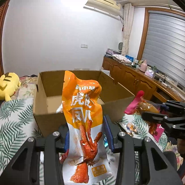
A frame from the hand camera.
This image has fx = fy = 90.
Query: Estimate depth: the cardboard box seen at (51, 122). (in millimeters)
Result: About 167 millimeters
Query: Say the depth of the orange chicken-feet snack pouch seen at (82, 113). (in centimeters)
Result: About 11 centimeters
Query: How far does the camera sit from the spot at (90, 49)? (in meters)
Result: About 1.96 meters
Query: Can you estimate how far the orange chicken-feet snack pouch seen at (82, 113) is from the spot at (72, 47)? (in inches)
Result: About 78 inches
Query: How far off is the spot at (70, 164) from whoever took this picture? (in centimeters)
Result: About 8 centimeters
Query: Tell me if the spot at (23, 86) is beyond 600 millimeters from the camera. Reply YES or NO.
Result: YES
